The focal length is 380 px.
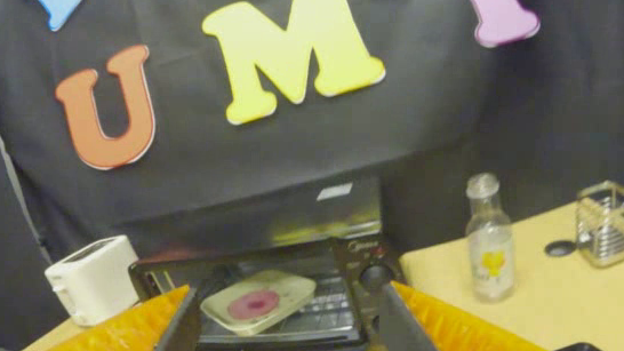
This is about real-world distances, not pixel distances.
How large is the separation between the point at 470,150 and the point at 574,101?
299 mm

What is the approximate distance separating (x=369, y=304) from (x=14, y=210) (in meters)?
0.892

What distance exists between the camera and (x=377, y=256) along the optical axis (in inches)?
14.61

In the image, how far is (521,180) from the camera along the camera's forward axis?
0.722 meters

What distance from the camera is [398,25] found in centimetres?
71.2

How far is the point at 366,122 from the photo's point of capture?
0.755 meters

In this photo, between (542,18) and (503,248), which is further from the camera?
(542,18)

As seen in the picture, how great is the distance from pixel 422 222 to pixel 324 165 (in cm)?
25.7

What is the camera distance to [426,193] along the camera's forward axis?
2.498 feet

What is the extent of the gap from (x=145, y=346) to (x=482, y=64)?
797mm

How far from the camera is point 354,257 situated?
0.376m

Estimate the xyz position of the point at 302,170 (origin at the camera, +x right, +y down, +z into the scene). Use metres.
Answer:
(-0.020, -0.011, 0.789)

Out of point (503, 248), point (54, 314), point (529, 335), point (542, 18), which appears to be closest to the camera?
point (529, 335)

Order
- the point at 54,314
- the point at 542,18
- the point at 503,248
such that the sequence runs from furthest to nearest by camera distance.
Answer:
the point at 54,314, the point at 542,18, the point at 503,248

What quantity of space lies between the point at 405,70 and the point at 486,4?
10.52 inches

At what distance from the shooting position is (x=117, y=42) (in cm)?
76.6

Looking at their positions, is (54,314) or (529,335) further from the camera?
(54,314)

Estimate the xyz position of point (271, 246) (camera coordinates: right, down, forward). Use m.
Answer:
(-0.045, 0.091, 0.406)

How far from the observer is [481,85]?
0.702 metres

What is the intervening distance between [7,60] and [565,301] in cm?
133.5

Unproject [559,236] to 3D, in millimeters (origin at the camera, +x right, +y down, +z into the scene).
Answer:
(435, 128, 533)

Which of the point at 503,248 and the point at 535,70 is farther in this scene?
the point at 535,70

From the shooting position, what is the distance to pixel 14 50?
711 mm
